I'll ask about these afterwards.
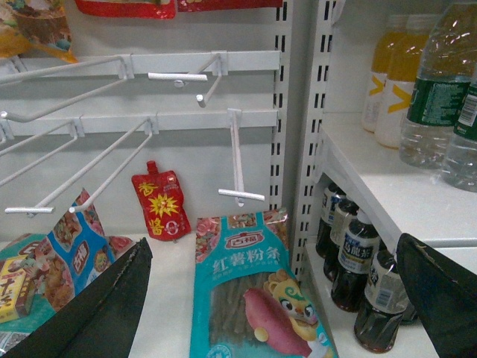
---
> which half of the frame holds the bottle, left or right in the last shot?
Right.
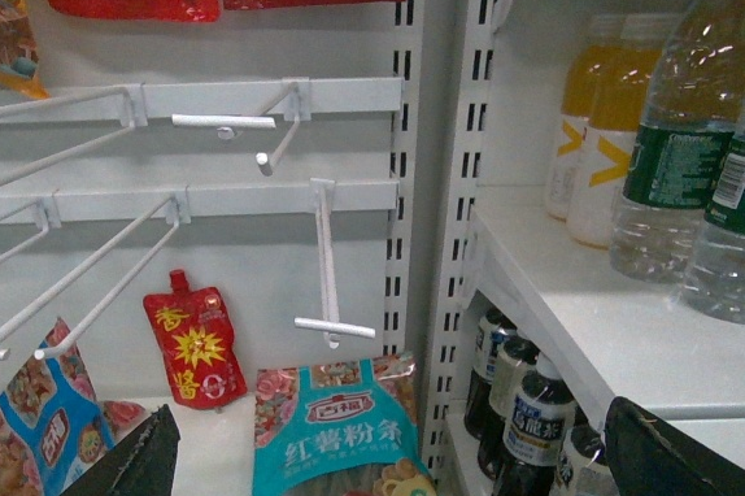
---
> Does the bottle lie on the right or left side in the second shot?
Right.
